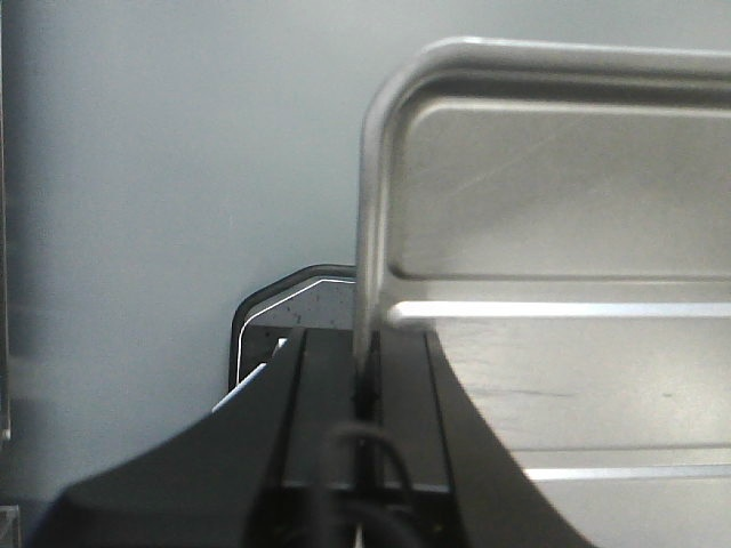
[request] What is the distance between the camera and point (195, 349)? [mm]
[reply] Looks like 1004 millimeters.
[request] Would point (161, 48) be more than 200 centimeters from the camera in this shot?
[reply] nope
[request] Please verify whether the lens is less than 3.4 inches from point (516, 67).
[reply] nope
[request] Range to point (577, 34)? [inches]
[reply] Roughly 41.9 inches from the viewpoint.
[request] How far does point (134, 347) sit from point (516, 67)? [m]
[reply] My estimate is 1.102 meters.
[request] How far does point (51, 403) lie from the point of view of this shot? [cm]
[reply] Around 115.4 centimeters.
